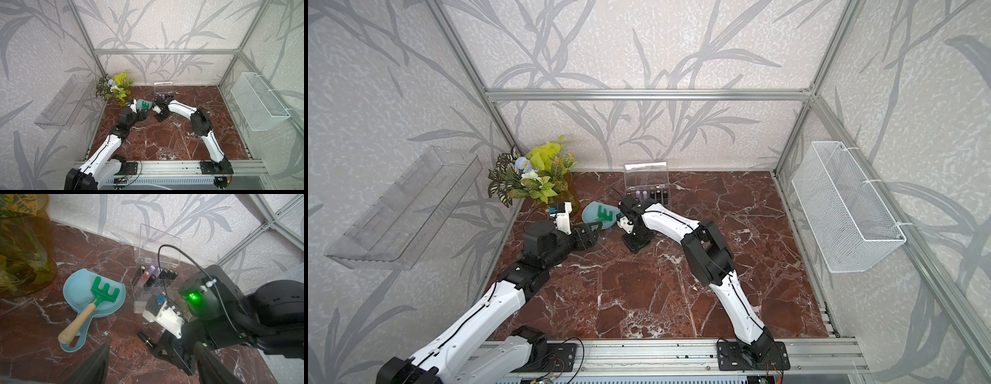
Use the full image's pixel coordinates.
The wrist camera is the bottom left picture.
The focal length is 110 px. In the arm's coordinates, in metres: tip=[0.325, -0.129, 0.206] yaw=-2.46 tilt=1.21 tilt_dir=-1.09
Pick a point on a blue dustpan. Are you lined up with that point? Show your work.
Blue dustpan: at (73, 286)
Going straight down, the gripper lands at: (108, 369)
Gap right in the picture: about -0.131 m
Gap up in the picture: about 0.161 m
Picture right, in the arm's axes = (cos(yaw), sin(yaw)) = (cos(-2.46), sin(-2.46)) = (-0.777, -0.630)
Picture up, in the arm's axes = (-sin(yaw), cos(yaw)) = (0.630, -0.777)
Move = gap right * picture right + gap up * picture up = -0.131 * (-0.777, -0.630) + 0.161 * (0.630, -0.777) = (0.203, -0.043) m
Goal = tip + move = (0.325, -0.129) + (0.203, -0.043) = (0.528, -0.172) m
Distance to move = sqrt(0.203^2 + (-0.043)^2) = 0.208 m
Lined up (within 0.02 m)? 0.208 >= 0.02, so no
